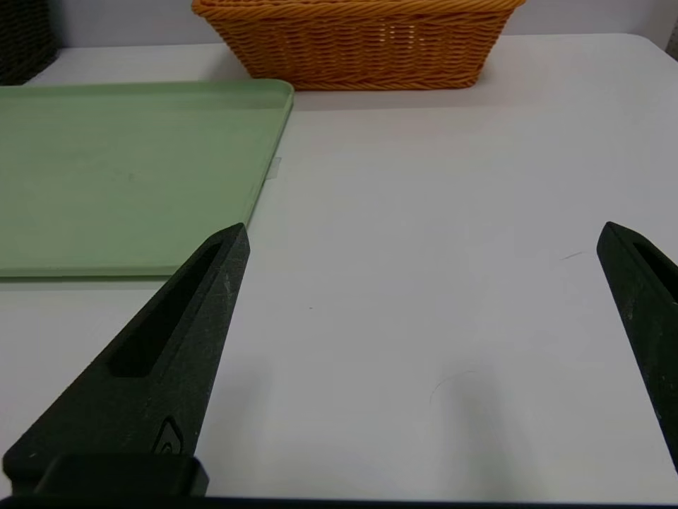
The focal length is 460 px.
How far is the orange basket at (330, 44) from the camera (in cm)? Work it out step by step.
Real span ~ 24.0 cm
Opposite edges: (227, 44), (493, 44)
Span in pixels = 493 - 227 = 266 px
Distance from the camera = focal length * real span / span in pixels = 460 * 24.0 / 266 = 41.5 cm
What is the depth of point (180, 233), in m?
0.290
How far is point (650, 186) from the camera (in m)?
0.316
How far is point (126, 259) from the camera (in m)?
0.273
